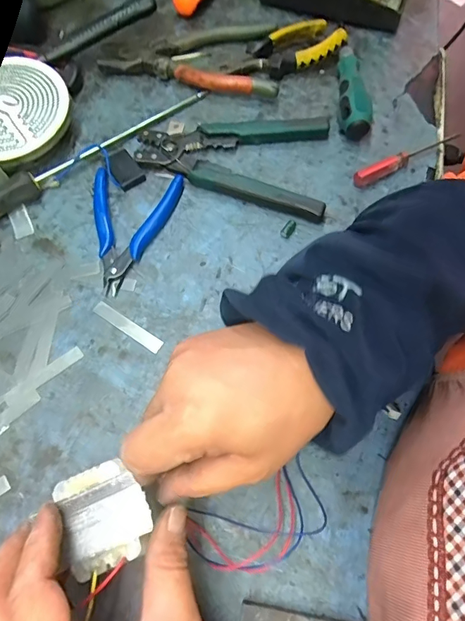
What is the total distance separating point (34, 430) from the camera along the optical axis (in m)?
0.33

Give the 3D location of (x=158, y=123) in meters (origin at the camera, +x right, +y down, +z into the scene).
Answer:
(-0.074, -0.186, 0.440)

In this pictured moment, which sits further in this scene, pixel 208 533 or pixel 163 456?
pixel 208 533

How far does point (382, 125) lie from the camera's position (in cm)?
44.4

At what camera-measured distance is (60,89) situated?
0.41 metres

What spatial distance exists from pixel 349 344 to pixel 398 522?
0.332 ft

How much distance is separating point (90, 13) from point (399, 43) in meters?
0.35

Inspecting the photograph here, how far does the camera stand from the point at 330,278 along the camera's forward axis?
25.3 centimetres

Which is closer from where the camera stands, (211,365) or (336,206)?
(211,365)

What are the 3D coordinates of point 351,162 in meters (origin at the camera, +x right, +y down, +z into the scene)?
(0.116, -0.143, 0.426)

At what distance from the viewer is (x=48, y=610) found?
0.674 feet

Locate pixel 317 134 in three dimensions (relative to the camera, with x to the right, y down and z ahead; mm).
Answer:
(83, -172, 431)

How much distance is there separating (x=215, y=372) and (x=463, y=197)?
8.35 inches

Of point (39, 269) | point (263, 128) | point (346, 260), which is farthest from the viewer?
point (263, 128)

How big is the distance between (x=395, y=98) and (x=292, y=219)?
0.612 ft

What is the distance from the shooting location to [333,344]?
23.1 cm

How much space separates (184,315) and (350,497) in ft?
0.61

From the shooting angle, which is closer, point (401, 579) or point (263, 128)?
point (401, 579)

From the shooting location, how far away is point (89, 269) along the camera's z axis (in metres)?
0.38

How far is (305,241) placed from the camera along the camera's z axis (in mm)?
394

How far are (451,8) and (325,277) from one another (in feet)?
8.39

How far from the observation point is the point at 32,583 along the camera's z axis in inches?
8.30

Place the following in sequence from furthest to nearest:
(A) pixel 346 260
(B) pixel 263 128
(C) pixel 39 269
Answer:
1. (B) pixel 263 128
2. (C) pixel 39 269
3. (A) pixel 346 260
